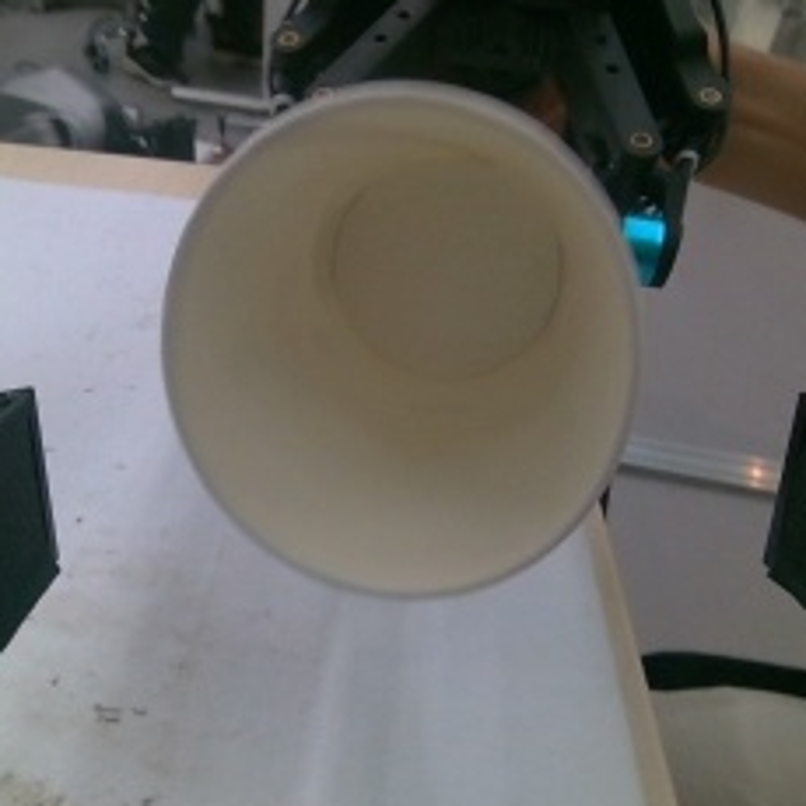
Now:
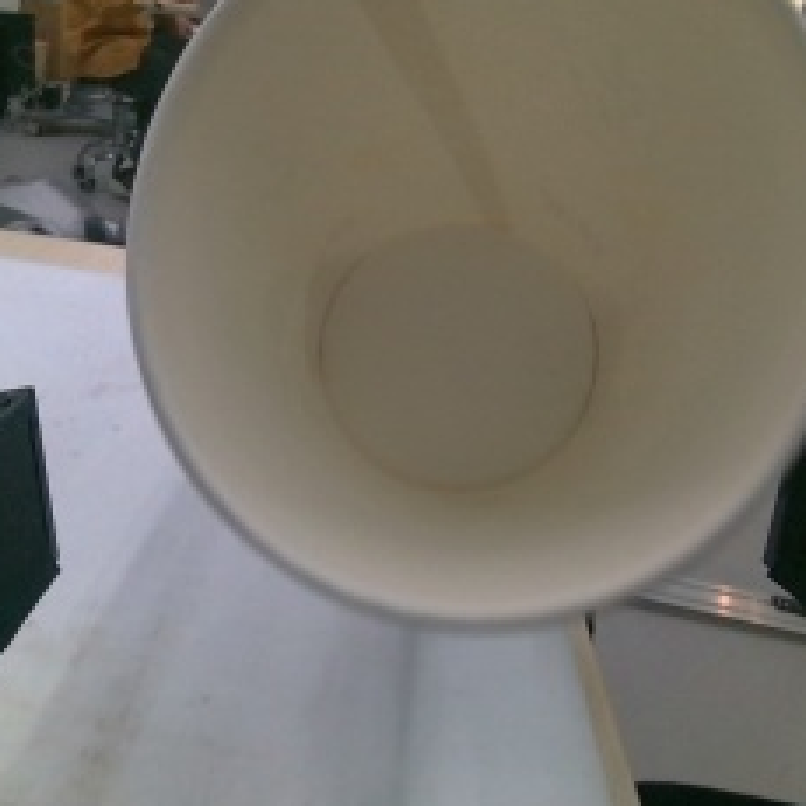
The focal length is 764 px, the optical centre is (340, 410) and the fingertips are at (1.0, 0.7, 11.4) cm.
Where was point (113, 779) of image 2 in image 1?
[196, 683]
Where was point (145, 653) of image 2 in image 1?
[212, 574]
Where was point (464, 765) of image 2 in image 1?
[493, 662]
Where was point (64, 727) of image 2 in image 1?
[151, 640]
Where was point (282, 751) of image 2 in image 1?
[335, 655]
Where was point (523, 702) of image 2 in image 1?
[545, 604]
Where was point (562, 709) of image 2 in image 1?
[579, 610]
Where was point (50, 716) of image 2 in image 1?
[139, 632]
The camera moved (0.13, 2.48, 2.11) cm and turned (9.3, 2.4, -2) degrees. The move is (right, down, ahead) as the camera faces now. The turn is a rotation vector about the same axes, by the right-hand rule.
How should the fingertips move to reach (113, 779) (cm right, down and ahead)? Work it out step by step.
Match in image 1: (196, 683)
Lens distortion: small
Corrected for the turn = (196, 683) rotated by (-9.3, -2.4, 2) degrees = (138, 830)
Parallax in y = 830 - 779 = 51 px
Pixels from centre = 830 - 410 = 420 px
Depth = (focal length · move down - pixels from centre · move ahead) / parallax = (764 · 2.48 - 420 · 2.11) / 51 = (1894.72 - 886.2) / 51 = 1008.52 / 51 = 19.8 cm
Right of the camera ≈ -6.0 cm
Down from the camera ≈ 9.7 cm
From the fingertips = (right, down, depth) - fingertips = (-6.0, 9.7, 19.8) - (1.0, 0.7, 11.4) = (-7.0, 9.0, 8.4) cm
Is that point where the fingertips would close? no
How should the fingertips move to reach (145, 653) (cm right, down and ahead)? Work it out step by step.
Match in image 1: (212, 574)
Lens distortion: small
Corrected for the turn = (212, 574) rotated by (-9.3, -2.4, 2) degrees = (163, 706)
Parallax in y = 706 - 653 = 53 px
Pixels from centre = 706 - 410 = 296 px
Depth = (focal length · move down - pixels from centre · move ahead) / parallax = (764 · 2.48 - 296 · 2.11) / 53 = (1894.72 - 624.56) / 53 = 1270.16 / 53 = 24.0 cm
Right of the camera = (x - centre x) · depth / focal length = (145 - 340) · 24.0 / 764 = -6.1 cm
Down from the camera = (y - centre y) · depth / focal length = (653 - 410) · 24.0 / 764 = 7.6 cm
From the fingertips = (right, down, depth) - fingertips = (-6.1, 7.6, 24.0) - (1.0, 0.7, 11.4) = (-7.1, 6.9, 12.6) cm
Is that point where the fingertips would close? no
